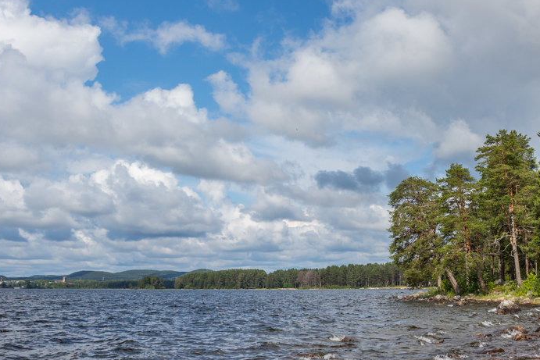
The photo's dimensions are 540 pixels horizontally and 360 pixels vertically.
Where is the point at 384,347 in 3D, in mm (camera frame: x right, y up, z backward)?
(5260, -7615, -21695)

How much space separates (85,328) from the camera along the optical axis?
34764 millimetres

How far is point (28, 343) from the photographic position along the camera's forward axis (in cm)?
2559

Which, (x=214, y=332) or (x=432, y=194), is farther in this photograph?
(x=432, y=194)

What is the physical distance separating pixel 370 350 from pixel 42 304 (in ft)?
206

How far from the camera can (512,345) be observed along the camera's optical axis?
19.7 meters

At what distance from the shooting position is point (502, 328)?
26037 mm

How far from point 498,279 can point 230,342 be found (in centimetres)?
4673

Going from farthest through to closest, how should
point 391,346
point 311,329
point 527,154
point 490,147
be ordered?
point 527,154 → point 490,147 → point 311,329 → point 391,346

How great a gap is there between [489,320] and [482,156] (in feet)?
87.1

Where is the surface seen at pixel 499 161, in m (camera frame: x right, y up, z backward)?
(25.23, 2.03, -50.30)

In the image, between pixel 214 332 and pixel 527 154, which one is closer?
pixel 214 332

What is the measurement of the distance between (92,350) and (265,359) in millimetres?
8600

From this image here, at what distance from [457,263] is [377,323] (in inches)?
954

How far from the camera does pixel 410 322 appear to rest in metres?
32.6

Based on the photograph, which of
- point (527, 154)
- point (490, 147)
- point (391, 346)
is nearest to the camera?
point (391, 346)

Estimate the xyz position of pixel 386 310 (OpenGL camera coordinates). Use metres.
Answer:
(12.01, -13.34, -48.81)

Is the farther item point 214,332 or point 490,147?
point 490,147

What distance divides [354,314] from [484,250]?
1925cm

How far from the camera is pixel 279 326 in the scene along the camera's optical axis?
3411 centimetres

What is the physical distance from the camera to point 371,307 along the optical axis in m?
57.3

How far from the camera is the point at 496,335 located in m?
23.0

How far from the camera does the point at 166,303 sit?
82090 millimetres
